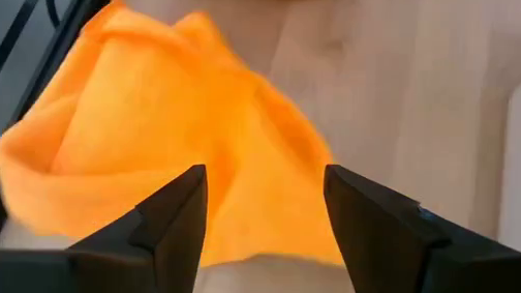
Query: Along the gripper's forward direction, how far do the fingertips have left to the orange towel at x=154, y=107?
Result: Roughly 10.6 cm ahead of the tips.
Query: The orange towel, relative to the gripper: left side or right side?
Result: left
